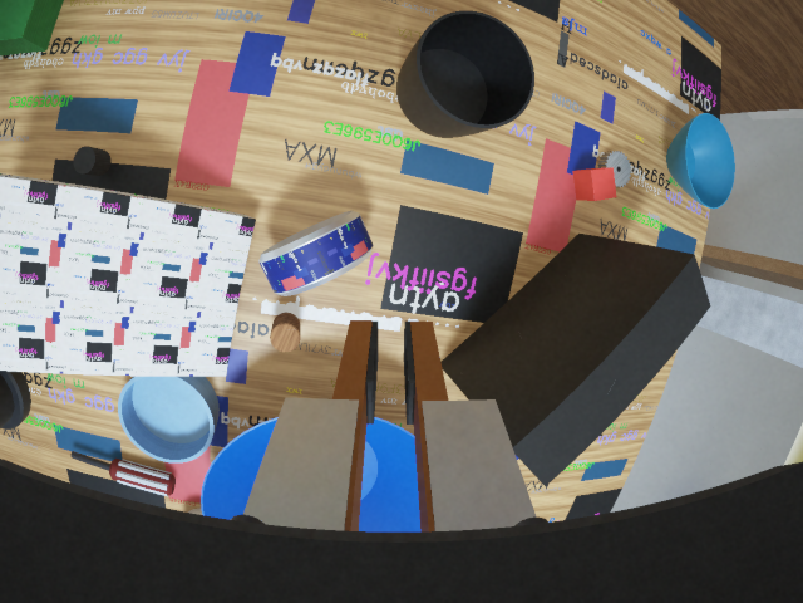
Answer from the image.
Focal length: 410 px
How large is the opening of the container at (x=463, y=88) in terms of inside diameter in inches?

3.6 inches

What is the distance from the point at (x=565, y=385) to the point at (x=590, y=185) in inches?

8.5 inches

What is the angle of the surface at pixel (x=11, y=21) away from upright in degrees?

90°

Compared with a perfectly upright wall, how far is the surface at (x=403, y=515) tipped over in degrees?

37°

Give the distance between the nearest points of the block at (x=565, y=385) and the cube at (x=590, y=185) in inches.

1.4 inches

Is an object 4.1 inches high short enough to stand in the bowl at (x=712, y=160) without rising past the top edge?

no

